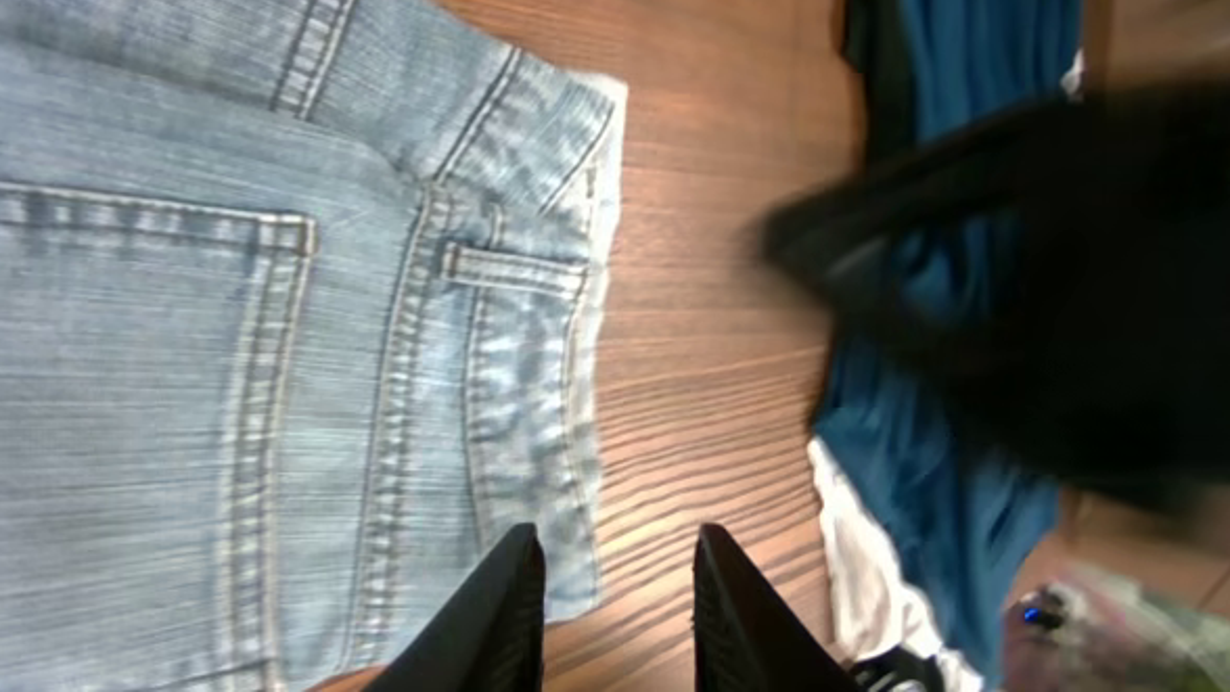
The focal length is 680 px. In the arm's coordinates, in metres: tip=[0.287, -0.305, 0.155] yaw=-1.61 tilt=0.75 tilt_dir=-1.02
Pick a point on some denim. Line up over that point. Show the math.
Denim: at (285, 180)
Spot straight below the gripper: (315, 388)
Gap right in the image ≈ -0.009 m
Gap up in the image ≈ 0.068 m
Image right, in the arm's axes = (cos(yaw), sin(yaw)) = (cos(-1.61), sin(-1.61)) = (-0.039, -0.999)
Image up, in the arm's axes = (-sin(yaw), cos(yaw)) = (0.999, -0.039)
Move = gap right × image right + gap up × image up = -0.009 × (-0.039, -0.999) + 0.068 × (0.999, -0.039) = (0.068, 0.006) m
Target = tip + move = (0.287, -0.305) + (0.068, 0.006) = (0.355, -0.299) m
Distance to move = √(0.068² + 0.006²) = 0.068 m
Already lined up (within 0.02 m)? 0.068 ≥ 0.02, so no
